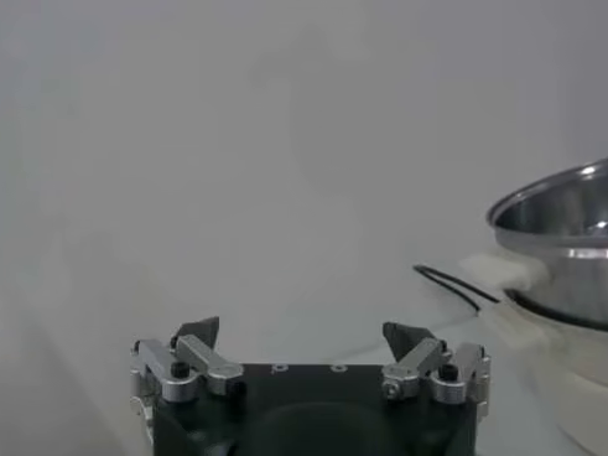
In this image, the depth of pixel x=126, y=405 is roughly 26.9 inches.
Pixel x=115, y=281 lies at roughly 25.5 inches from the camera.
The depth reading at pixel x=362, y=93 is 24.4 inches.
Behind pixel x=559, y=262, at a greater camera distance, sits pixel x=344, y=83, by 11.6 inches.
